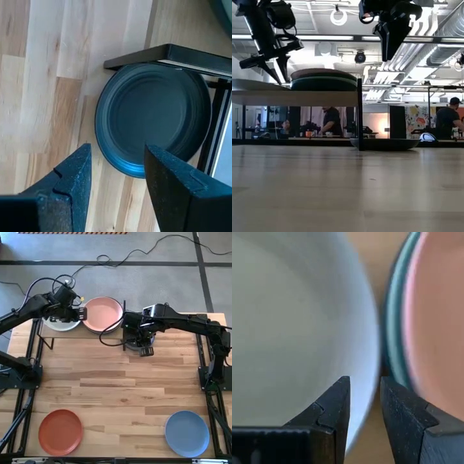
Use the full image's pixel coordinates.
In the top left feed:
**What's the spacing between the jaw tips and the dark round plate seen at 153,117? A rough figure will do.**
25 cm.

